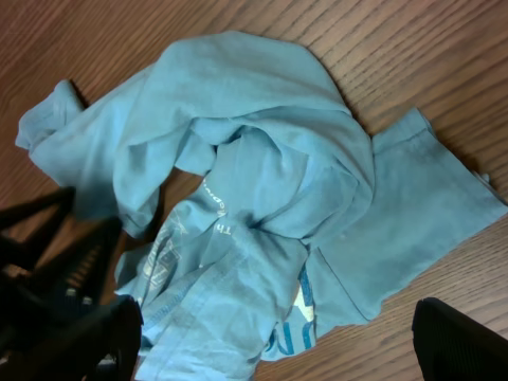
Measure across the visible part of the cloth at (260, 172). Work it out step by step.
Actual size ≈ 24.2 cm
Edges: (192, 39), (338, 324)
Apparent size = √((338 - 192)² + (324 - 39)²) = 320 px
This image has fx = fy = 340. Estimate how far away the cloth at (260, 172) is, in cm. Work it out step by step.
Depth = focal length · actual size / apparent size = 340 · 24.2 / 320 = 25.7 cm
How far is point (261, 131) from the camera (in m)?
0.233
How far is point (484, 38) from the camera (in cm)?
20.5
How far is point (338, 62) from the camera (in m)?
0.232
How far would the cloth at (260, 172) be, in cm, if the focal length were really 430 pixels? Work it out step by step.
Depth = focal length · actual size / apparent size = 430 · 24.2 / 320 = 32.5 cm
